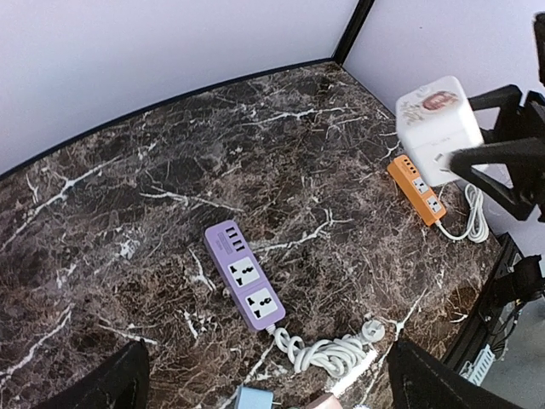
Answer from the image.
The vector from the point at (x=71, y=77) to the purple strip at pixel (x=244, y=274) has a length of 42.8 centimeters.
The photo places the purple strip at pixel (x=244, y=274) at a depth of 38.6 centimeters.
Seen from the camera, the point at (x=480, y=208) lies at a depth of 57.8 centimeters.
